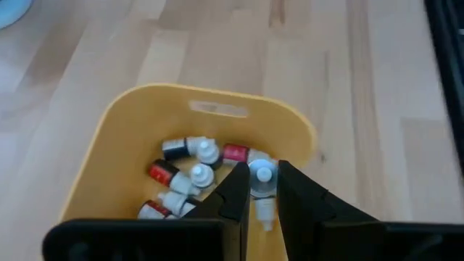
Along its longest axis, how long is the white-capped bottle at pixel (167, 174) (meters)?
Roughly 0.050 meters at its longest.

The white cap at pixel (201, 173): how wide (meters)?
Close to 0.018 meters.

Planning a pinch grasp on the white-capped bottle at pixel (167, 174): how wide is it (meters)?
roughly 0.016 meters

